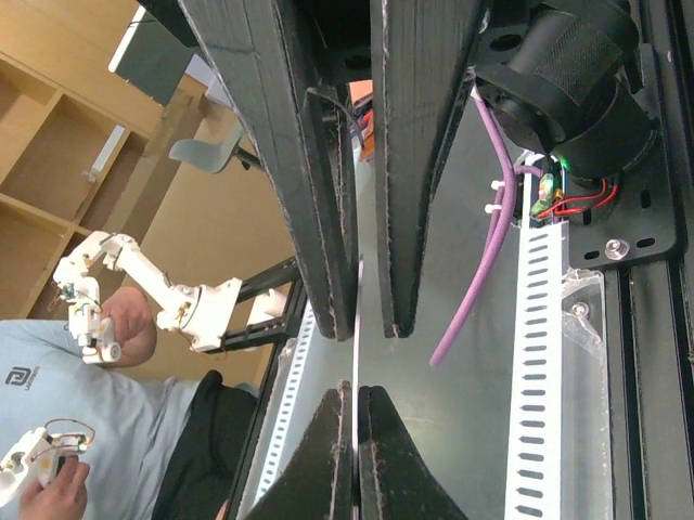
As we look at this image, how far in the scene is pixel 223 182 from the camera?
283.0 cm

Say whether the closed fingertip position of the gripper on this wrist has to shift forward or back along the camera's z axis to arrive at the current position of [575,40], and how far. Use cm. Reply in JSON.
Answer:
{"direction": "forward", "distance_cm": 14.8}

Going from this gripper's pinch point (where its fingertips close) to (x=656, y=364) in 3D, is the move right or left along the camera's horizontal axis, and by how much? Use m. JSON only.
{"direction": "right", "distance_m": 0.188}

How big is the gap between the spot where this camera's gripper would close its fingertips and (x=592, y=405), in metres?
0.25

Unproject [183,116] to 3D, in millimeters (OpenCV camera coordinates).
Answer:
(-1187, -1084, 3156)

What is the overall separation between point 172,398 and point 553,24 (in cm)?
102.9

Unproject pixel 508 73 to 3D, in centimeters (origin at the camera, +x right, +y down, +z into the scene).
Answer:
(10.1, -11.5, 25.6)

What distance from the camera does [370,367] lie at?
18.98 inches

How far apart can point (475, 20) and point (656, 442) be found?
0.27 meters

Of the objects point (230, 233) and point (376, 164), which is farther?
point (230, 233)

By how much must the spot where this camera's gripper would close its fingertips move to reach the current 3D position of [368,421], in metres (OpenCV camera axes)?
(0.002, -0.005, -0.021)

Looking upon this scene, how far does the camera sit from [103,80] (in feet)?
9.41

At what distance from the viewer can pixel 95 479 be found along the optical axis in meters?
0.84

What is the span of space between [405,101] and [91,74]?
3.47 meters

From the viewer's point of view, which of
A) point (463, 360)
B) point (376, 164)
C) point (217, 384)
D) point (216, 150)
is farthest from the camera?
point (216, 150)

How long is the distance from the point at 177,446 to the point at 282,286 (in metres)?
0.45

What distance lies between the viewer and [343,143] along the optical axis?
0.12m

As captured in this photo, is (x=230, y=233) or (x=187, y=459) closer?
(x=187, y=459)

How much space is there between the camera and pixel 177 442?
92.4cm

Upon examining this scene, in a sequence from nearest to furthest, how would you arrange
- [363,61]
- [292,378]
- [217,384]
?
[363,61], [292,378], [217,384]

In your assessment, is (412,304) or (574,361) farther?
(574,361)

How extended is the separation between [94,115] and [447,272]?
320.4cm

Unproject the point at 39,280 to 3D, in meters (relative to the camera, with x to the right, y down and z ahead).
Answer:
(-1.889, 0.117, 2.617)

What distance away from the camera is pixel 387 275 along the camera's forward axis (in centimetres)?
8.3

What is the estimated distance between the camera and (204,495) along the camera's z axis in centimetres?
84.2

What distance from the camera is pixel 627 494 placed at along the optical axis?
0.786ft

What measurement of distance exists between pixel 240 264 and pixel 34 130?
5.233ft
